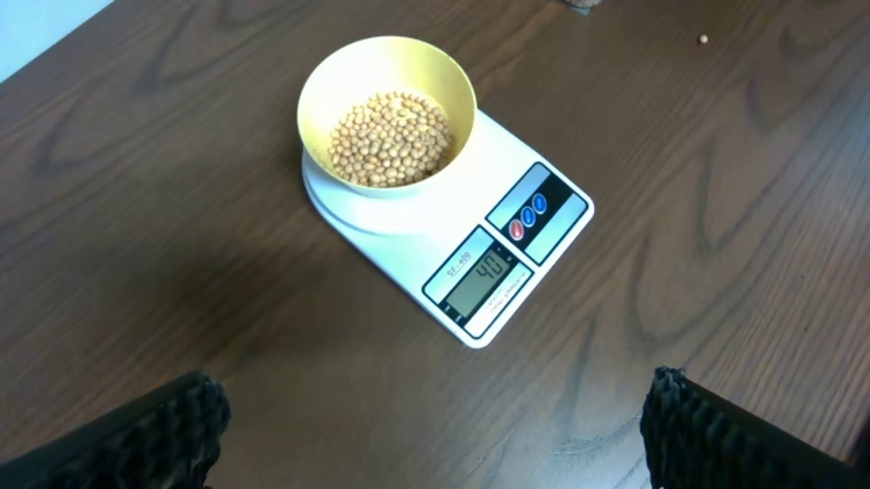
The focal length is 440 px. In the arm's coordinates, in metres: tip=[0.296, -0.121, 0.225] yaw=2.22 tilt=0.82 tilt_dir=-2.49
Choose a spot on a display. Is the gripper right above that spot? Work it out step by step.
Display: pixel (481, 279)
Where the gripper would land: (435, 408)
Offset right in the picture: about 0.033 m
Offset up in the picture: about 0.089 m
Picture right, in the arm's axes = (cos(yaw), sin(yaw)) = (cos(2.22), sin(2.22)) = (-0.605, 0.797)
Picture up, in the arm's axes = (-sin(yaw), cos(yaw)) = (-0.797, -0.605)
Move = offset right * picture right + offset up * picture up = 0.033 * (-0.605, 0.797) + 0.089 * (-0.797, -0.605) = (-0.091, -0.028) m
New position = tip + move = (0.296, -0.121) + (-0.091, -0.028) = (0.205, -0.149) m
Length of the move = sqrt((-0.091)^2 + (-0.028)^2) = 0.095 m
Lined up (within 0.02 m)? 0.095 >= 0.02, so no
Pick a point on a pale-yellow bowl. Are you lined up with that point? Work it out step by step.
Pale-yellow bowl: pixel (382, 63)
Where the gripper would land: (435, 408)
Offset right in the picture: about -0.043 m
Offset up in the picture: about 0.237 m
Picture right, in the arm's axes = (cos(yaw), sin(yaw)) = (cos(2.22), sin(2.22)) = (-0.605, 0.797)
Picture up, in the arm's axes = (-sin(yaw), cos(yaw)) = (-0.797, -0.605)
Move = offset right * picture right + offset up * picture up = -0.043 * (-0.605, 0.797) + 0.237 * (-0.797, -0.605) = (-0.163, -0.178) m
New position = tip + move = (0.296, -0.121) + (-0.163, -0.178) = (0.133, -0.299) m
Length of the move = sqrt((-0.163)^2 + (-0.178)^2) = 0.241 m
Lined up (within 0.02 m)? 0.241 >= 0.02, so no
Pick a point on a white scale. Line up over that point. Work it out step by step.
White scale: pixel (466, 242)
Where the gripper would land: (435, 408)
Offset right in the picture: about 0.021 m
Offset up in the picture: about 0.116 m
Picture right, in the arm's axes = (cos(yaw), sin(yaw)) = (cos(2.22), sin(2.22)) = (-0.605, 0.797)
Picture up, in the arm's axes = (-sin(yaw), cos(yaw)) = (-0.797, -0.605)
Move = offset right * picture right + offset up * picture up = 0.021 * (-0.605, 0.797) + 0.116 * (-0.797, -0.605) = (-0.105, -0.053) m
New position = tip + move = (0.296, -0.121) + (-0.105, -0.053) = (0.191, -0.174) m
Length of the move = sqrt((-0.105)^2 + (-0.053)^2) = 0.118 m
Lined up before the move (within 0.02 m)? 0.118 >= 0.02, so no
